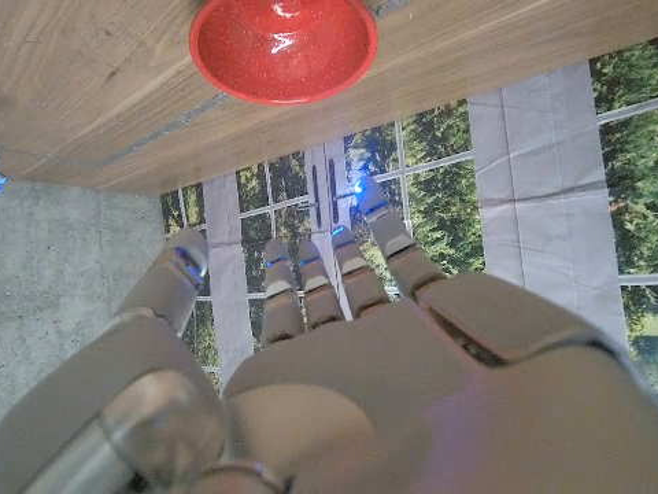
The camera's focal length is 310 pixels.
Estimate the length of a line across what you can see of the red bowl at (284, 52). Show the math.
Physical span ~ 15.7 cm
Edges: (191, 52), (374, 52)
Span in the image = 374 - 191 = 183 px
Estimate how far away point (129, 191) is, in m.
0.926
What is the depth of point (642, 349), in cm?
38.1
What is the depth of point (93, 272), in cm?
86.7
